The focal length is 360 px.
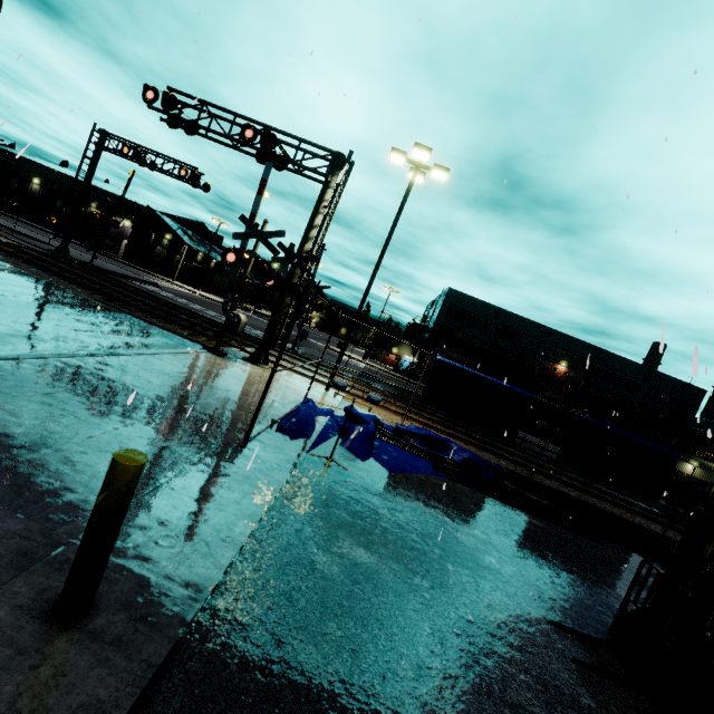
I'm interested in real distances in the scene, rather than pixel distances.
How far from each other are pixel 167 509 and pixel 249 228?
11045 mm

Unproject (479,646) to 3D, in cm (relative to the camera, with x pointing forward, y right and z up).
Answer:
(401, 137, -325)

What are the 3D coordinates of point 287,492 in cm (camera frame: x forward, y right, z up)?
(564, -110, -214)

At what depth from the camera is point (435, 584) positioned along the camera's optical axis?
4.84m

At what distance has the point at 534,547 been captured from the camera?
7.58 m

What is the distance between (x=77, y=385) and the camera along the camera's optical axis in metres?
6.00

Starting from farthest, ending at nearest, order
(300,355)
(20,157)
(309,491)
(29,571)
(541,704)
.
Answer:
(20,157), (300,355), (309,491), (541,704), (29,571)

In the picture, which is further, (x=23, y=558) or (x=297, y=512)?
(x=297, y=512)

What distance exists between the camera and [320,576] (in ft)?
13.4

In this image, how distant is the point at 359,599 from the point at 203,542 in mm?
1818

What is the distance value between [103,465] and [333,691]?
3.41 m

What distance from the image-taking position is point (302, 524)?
4941 millimetres

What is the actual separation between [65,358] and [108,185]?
2629 inches

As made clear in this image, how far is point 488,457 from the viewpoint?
582 inches

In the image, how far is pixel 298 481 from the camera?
6160 mm

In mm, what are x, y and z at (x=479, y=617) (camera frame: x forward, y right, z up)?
(4512, 1544, -3292)

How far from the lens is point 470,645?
3.97 metres

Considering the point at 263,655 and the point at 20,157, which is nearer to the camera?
the point at 263,655

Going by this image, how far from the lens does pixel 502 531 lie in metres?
7.71

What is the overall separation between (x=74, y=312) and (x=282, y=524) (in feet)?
37.5

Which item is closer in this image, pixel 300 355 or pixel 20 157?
pixel 300 355

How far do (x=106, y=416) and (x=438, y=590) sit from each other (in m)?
5.37

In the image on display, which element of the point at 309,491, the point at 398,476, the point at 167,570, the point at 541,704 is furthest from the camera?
the point at 398,476
